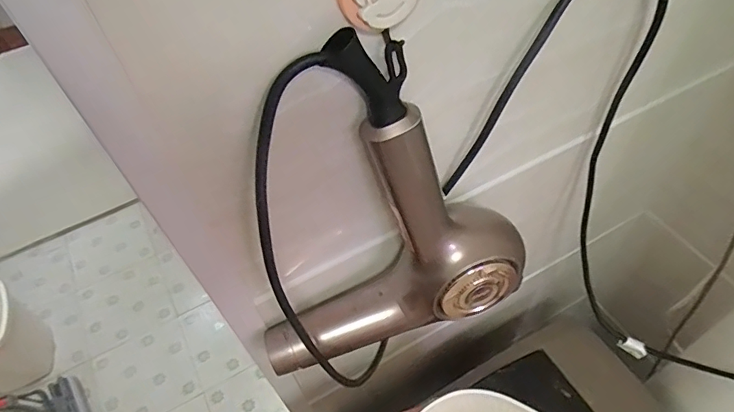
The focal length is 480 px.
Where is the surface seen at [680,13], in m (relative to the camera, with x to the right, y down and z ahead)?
(0.267, -0.164, 0.408)

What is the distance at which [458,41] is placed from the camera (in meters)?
0.303

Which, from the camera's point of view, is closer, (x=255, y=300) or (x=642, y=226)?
(x=255, y=300)

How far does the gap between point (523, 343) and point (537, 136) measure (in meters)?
0.385

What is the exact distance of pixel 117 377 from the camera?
1.518 metres

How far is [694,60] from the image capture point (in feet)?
1.564

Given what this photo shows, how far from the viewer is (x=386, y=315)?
1.375ft

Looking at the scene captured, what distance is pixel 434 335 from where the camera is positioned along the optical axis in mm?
686

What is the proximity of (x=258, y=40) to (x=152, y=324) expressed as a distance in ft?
5.343

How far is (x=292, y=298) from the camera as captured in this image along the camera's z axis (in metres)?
0.420

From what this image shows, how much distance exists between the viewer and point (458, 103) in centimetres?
34.7

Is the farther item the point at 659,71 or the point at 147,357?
the point at 147,357

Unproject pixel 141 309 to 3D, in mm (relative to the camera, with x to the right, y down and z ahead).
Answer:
(-789, 361, 1671)

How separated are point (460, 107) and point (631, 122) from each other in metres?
0.274

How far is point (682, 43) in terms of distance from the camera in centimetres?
44.1

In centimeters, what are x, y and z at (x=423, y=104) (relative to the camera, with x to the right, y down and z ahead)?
(3.9, -7.0, 32.8)

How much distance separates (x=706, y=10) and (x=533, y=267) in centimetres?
39.1

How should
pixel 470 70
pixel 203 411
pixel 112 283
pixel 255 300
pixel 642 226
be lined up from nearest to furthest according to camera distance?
pixel 470 70 < pixel 255 300 < pixel 642 226 < pixel 203 411 < pixel 112 283

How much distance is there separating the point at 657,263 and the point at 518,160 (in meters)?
0.583

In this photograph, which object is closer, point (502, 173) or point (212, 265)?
point (212, 265)

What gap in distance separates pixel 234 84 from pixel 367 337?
257 mm

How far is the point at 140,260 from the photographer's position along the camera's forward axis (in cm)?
178.1

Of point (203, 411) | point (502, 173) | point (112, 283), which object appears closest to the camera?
point (502, 173)
